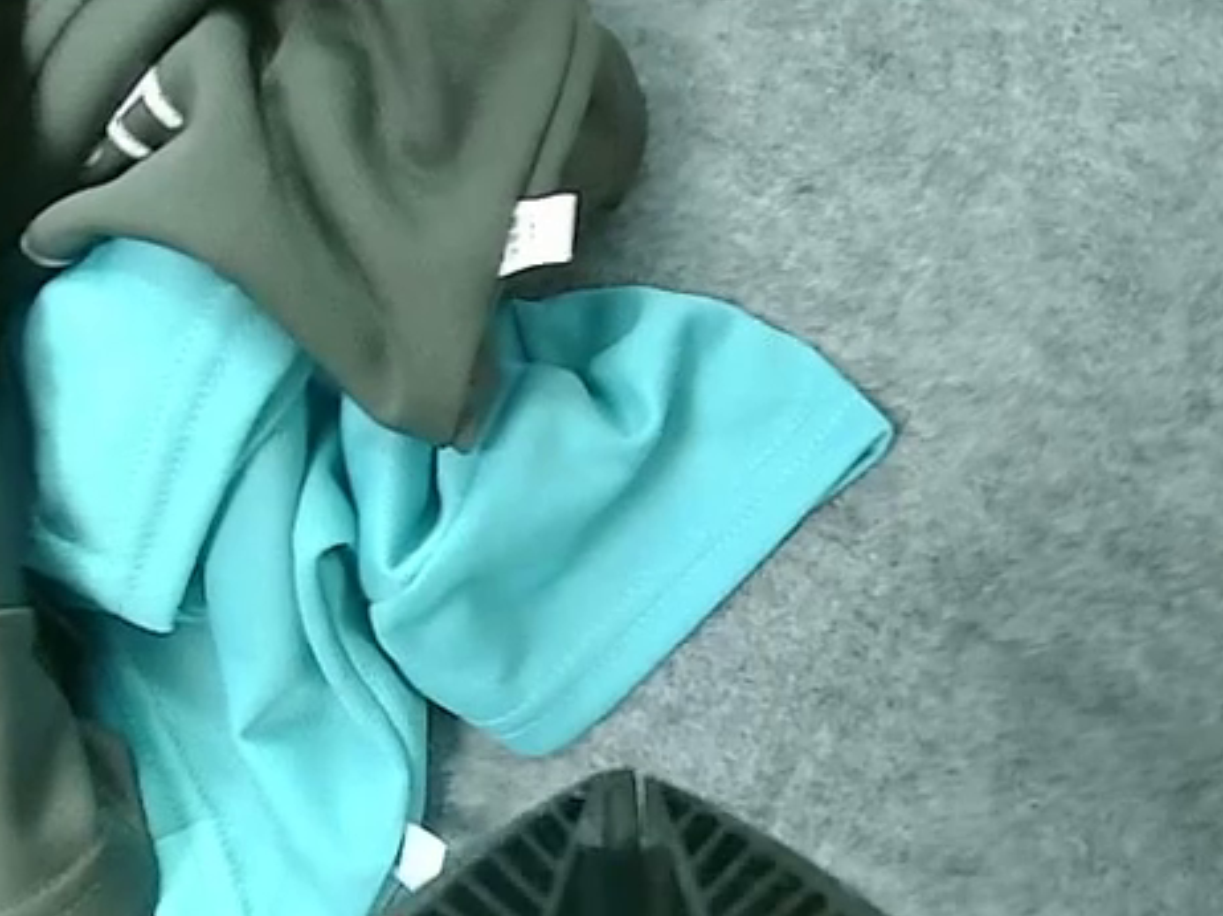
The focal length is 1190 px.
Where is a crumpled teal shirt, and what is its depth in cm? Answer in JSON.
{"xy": [504, 562], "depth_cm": 23.9}
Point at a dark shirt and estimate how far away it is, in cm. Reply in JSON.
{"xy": [266, 152], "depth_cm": 20.5}
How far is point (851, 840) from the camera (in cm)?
26.0
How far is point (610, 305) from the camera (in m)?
0.266
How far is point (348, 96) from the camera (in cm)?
21.2
